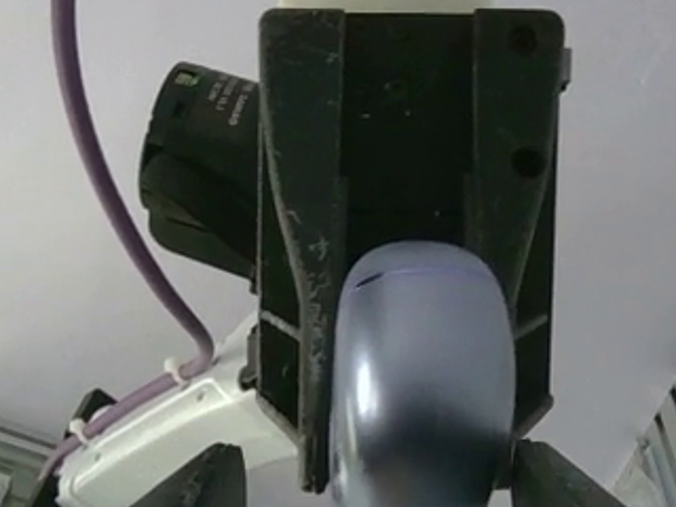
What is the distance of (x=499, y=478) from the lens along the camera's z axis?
138 millimetres

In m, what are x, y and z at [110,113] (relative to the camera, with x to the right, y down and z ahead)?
(-0.183, -0.112, 0.766)

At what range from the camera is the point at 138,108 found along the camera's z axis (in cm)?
76.1

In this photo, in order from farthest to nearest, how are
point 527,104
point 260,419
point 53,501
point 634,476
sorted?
point 634,476 → point 53,501 → point 260,419 → point 527,104

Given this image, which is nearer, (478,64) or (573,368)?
(478,64)

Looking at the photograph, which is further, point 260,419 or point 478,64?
point 260,419

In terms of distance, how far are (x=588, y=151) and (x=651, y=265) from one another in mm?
115

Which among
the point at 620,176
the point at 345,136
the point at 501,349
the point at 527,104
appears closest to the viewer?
the point at 501,349

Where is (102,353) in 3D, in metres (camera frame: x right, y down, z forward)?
(-0.219, 0.095, 0.859)

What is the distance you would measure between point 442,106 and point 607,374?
0.621 m

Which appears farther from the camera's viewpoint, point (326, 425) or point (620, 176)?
point (620, 176)

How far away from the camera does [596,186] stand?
2.422 feet

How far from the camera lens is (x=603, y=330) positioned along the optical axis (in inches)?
30.96

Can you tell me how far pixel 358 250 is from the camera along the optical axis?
24.3cm

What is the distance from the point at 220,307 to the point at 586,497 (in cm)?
71.7

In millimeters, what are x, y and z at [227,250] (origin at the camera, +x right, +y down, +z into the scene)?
(-41, 0, 347)

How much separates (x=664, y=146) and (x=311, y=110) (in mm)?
564

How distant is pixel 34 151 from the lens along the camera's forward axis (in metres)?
0.788

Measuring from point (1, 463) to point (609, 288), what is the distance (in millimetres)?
608

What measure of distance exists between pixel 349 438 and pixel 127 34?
0.654 meters

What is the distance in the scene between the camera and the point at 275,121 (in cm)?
22.3

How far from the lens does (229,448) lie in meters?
0.147

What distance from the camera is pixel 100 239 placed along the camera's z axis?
812 millimetres
